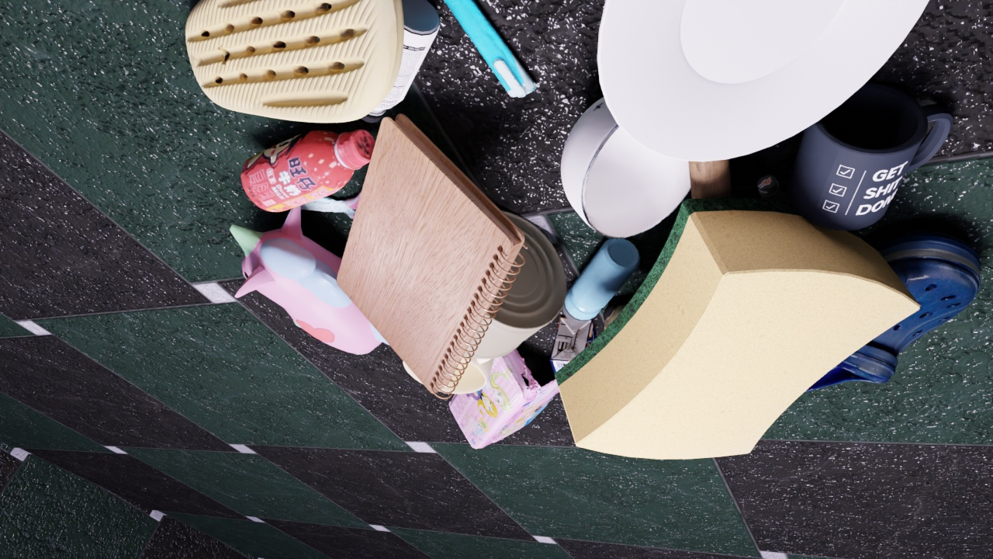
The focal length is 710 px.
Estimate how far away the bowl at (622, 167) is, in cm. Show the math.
Edge pixels: (568, 133), (673, 211)
True size ≈ 9.9 cm
Apparent size = √((673 - 568)² + (211 - 133)²) = 131 px
Distance from the camera = focal length × true size / apparent size = 710 × 9.9 / 131 = 53.7 cm
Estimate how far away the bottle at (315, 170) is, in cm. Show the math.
Edge pixels: (242, 189), (374, 140)
True size ≈ 12.8 cm
Apparent size = √((374 - 242)² + (189 - 140)²) = 141 px
Distance from the camera = focal length × true size / apparent size = 710 × 12.8 / 141 = 64.5 cm
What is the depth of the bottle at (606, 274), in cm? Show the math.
Edge pixels: (631, 242), (568, 317)
True size ≈ 10.0 cm
Apparent size = √((631 - 568)² + (317 - 242)²) = 98 px
Distance from the camera = focal length × true size / apparent size = 710 × 10.0 / 98 = 72.4 cm
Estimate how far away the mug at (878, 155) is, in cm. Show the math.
Edge pixels: (907, 95), (803, 217)
True size ≈ 11.3 cm
Apparent size = √((907 - 803)² + (217 - 95)²) = 160 px
Distance from the camera = focal length × true size / apparent size = 710 × 11.3 / 160 = 50.1 cm
